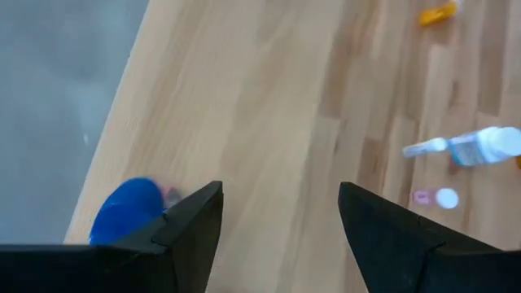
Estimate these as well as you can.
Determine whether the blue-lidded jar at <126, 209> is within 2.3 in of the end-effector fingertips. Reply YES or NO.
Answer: NO
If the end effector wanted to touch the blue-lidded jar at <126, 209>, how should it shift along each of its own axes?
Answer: left: 3.5 in, then down: 1.1 in, then forward: 1.3 in
